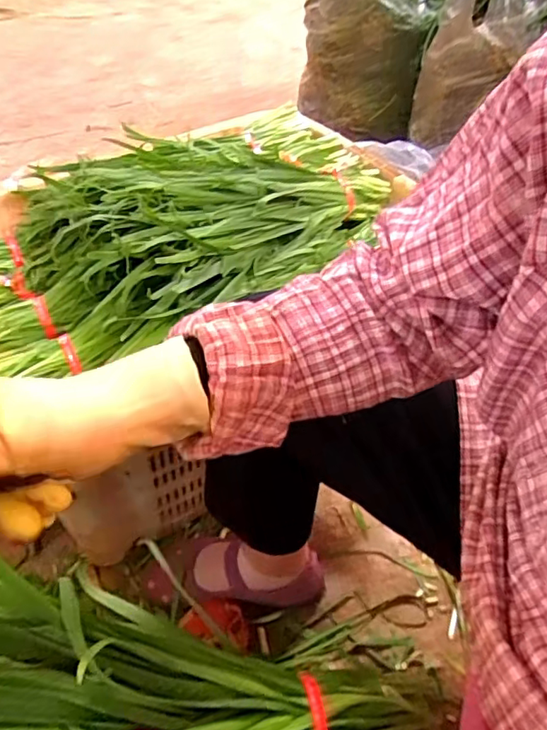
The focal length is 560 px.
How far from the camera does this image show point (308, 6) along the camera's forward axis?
1.20 meters

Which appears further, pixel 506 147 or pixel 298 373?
pixel 298 373

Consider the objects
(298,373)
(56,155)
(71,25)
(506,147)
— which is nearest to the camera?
(506,147)

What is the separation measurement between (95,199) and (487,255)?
535 mm

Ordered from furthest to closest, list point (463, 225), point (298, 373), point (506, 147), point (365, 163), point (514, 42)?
point (514, 42), point (365, 163), point (298, 373), point (463, 225), point (506, 147)

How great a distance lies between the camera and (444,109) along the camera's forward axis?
1.08 metres

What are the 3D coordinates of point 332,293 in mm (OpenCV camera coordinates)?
(40, -48, 370)

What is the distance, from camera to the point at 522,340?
0.30 m

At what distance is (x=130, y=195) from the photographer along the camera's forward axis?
63.1 centimetres

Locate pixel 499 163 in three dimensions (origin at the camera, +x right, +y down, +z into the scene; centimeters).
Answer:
(11.7, -10.4, 28.0)

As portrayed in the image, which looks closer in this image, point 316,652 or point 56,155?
point 316,652

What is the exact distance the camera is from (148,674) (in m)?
0.37

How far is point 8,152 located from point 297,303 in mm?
1395

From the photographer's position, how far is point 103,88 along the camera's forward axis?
1723 millimetres

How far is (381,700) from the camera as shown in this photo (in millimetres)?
442

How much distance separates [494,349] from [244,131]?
691 mm

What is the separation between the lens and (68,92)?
5.611 feet

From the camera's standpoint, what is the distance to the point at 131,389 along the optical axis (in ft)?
1.04

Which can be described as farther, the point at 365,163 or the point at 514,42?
the point at 514,42

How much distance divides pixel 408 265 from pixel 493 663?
0.811ft

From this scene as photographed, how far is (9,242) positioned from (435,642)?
785 mm

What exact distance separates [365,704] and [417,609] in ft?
1.23

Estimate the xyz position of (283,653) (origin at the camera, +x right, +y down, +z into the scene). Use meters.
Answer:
(0.013, 0.363, 0.736)
